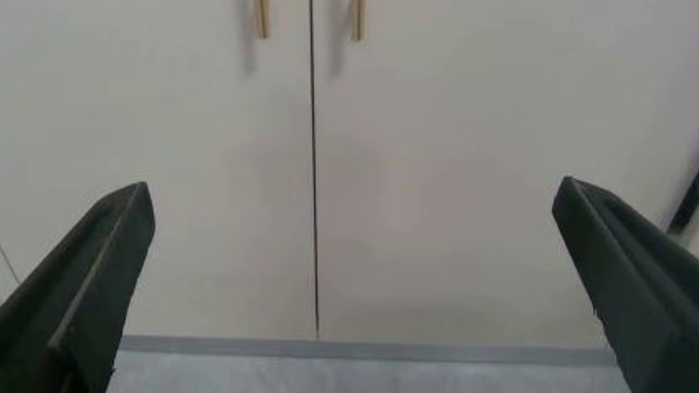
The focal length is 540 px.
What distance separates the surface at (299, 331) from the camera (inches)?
30.7 in

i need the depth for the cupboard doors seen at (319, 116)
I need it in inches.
21.9 in

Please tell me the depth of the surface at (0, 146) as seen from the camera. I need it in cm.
56.3 cm

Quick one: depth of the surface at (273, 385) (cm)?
82.2 cm

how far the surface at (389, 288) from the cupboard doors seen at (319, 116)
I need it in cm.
27.4 cm

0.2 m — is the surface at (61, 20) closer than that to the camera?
Nope

